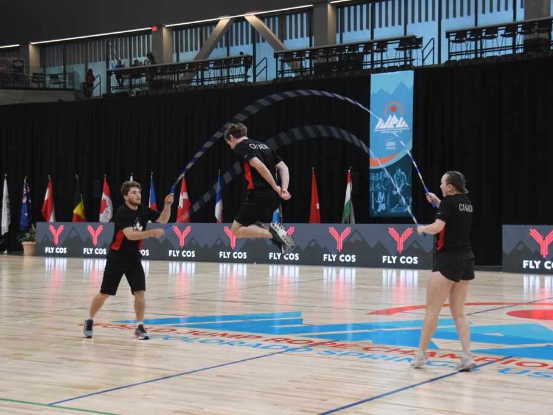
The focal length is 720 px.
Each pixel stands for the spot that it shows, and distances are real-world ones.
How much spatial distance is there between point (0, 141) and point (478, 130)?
18.0m

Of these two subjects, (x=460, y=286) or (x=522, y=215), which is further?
(x=522, y=215)

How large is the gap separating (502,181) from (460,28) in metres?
4.93

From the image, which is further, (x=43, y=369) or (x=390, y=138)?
(x=390, y=138)

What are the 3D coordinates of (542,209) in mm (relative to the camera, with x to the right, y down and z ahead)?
(7155, 41, 19306)

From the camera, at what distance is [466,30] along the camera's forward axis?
20.6 metres

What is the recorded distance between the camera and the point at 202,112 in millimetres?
24544

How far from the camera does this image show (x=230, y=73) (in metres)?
24.5

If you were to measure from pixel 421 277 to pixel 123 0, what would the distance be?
18455mm

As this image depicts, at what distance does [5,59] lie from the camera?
92.1 feet

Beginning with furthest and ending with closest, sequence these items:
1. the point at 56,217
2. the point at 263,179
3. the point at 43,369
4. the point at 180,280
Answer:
1. the point at 56,217
2. the point at 180,280
3. the point at 263,179
4. the point at 43,369

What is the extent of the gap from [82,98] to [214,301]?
18277 millimetres

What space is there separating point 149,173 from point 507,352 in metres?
19.9

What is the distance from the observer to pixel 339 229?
19.2m

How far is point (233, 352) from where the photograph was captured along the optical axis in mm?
7039

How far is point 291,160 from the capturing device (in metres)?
23.2

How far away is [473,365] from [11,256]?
71.6 feet

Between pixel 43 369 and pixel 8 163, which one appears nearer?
pixel 43 369

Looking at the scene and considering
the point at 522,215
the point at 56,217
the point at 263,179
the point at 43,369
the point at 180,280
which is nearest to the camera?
the point at 43,369

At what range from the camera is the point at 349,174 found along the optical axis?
21347 millimetres

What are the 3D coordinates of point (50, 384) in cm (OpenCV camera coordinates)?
(-176, 138, 559)

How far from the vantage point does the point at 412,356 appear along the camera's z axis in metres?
6.81

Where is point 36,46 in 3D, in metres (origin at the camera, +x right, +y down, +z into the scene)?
(-10.29, -6.91, 30.77)
